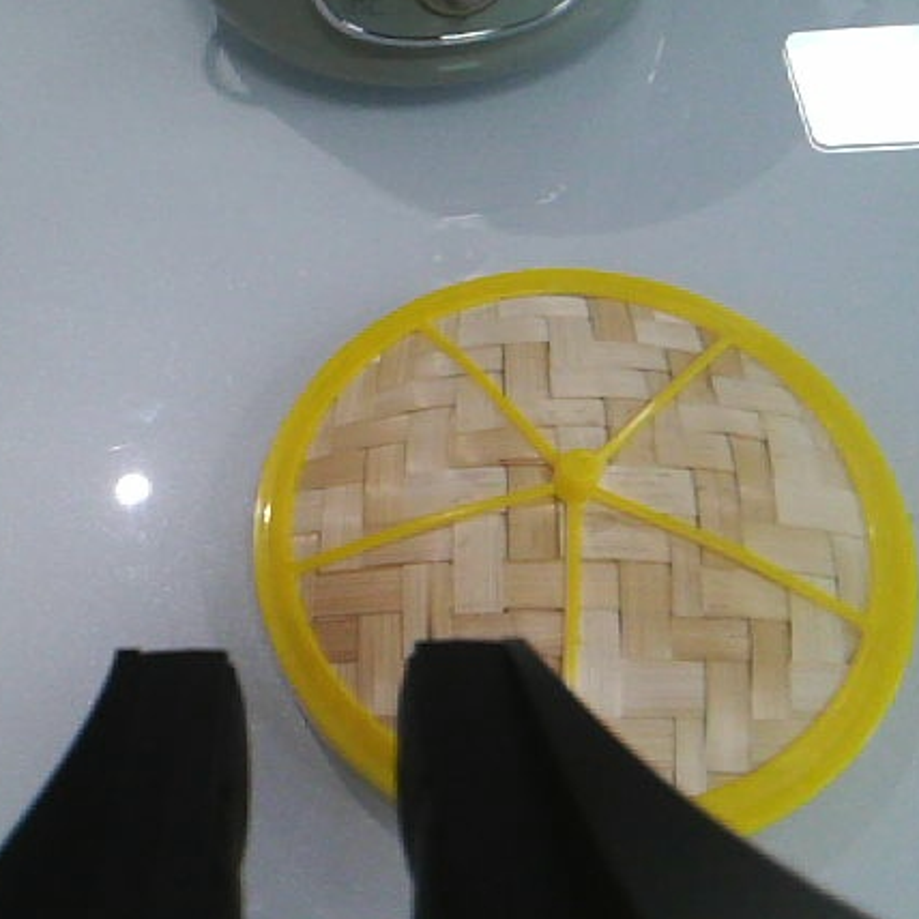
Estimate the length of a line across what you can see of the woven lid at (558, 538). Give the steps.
Real size ~ 21.6 cm
Opposite edges: (260, 504), (915, 579)
Size in pixels = sqrt((915 - 260)**2 + (579 - 504)**2) = 659 px
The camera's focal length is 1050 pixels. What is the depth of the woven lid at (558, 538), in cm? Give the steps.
Distance = focal length * real size / size in pixels = 1050 * 21.6 / 659 = 34.4 cm
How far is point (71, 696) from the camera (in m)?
0.368
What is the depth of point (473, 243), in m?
0.459
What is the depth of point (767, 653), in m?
0.327
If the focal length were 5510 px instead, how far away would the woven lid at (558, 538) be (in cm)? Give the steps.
Distance = focal length * real size / size in pixels = 5510 * 21.6 / 659 = 180.6 cm
